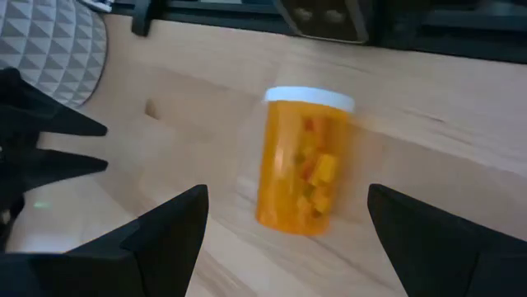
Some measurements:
whats the distance gripper tips -> the white cap
Report lengths in cm.
Answer:
5.9
